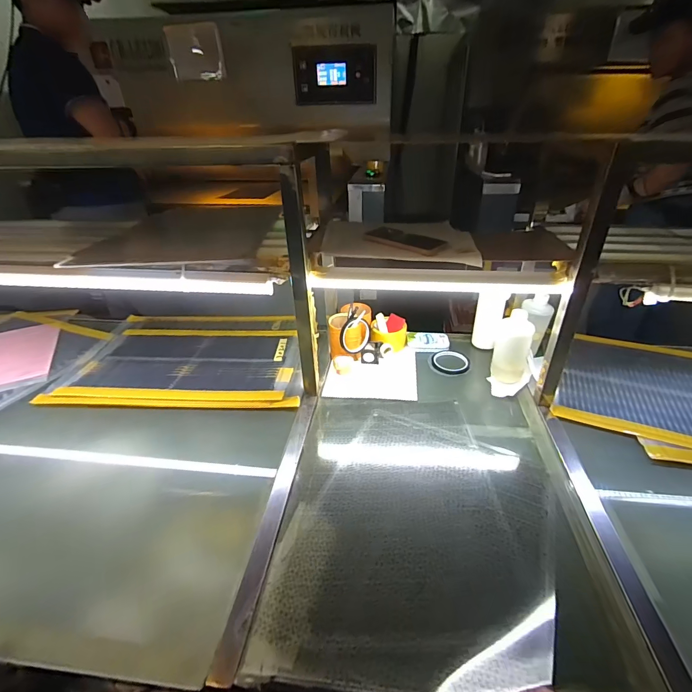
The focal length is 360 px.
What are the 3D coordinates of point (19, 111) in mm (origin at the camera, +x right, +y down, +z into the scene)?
(-1309, -944, 1458)

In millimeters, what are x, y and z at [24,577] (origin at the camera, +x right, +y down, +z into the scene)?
(-480, 345, 571)

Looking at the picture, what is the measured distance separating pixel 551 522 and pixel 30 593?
77.6cm

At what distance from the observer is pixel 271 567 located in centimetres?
52.8

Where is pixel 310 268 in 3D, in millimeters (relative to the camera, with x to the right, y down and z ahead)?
(-68, -152, 700)

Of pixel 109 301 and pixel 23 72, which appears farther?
pixel 109 301

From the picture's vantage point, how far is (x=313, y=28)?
2088 mm

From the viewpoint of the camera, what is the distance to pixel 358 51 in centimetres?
199.7

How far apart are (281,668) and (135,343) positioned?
0.915 metres

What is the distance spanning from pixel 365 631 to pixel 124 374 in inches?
31.16

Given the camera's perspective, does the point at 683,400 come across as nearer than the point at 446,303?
Yes

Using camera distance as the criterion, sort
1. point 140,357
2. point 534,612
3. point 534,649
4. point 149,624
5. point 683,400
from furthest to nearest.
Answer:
point 140,357 → point 683,400 → point 149,624 → point 534,612 → point 534,649

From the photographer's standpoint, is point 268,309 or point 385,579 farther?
point 268,309

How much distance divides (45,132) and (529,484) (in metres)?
2.117

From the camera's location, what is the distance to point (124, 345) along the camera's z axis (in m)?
1.063

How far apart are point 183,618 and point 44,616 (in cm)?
21.6

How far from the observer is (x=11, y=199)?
1987mm

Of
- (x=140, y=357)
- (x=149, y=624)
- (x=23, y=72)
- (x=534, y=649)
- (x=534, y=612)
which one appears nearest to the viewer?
(x=534, y=649)

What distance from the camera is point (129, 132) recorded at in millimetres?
1414

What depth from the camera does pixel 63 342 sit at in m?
1.085

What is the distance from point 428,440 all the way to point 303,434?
0.248 m

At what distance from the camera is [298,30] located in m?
2.116

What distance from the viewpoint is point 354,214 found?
5.720ft
